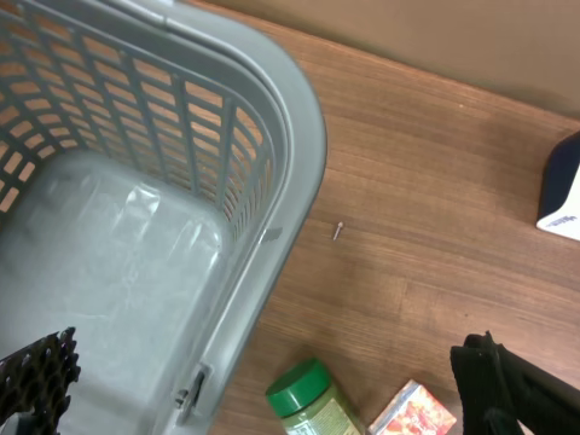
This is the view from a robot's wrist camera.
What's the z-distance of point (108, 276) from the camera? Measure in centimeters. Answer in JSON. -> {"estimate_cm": 40.1}
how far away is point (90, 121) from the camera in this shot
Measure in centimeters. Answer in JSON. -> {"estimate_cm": 35.1}
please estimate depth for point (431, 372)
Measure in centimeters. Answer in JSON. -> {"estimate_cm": 44.8}
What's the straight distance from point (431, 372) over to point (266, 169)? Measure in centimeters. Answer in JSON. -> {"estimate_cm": 34.5}
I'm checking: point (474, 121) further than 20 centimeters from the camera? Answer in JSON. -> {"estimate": true}
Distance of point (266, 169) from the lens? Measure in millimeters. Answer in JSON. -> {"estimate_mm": 228}
